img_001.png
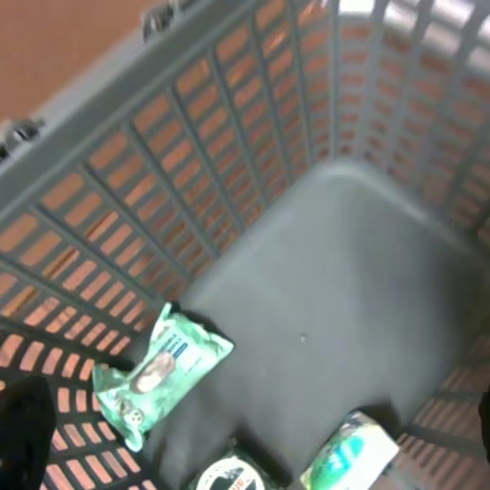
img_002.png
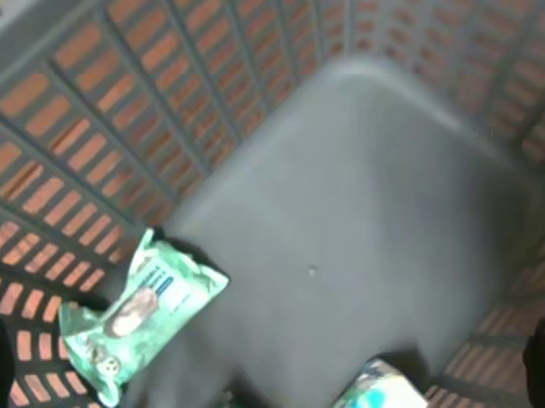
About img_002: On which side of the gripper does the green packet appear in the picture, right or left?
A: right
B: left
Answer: B
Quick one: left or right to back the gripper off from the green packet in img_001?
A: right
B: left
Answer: A
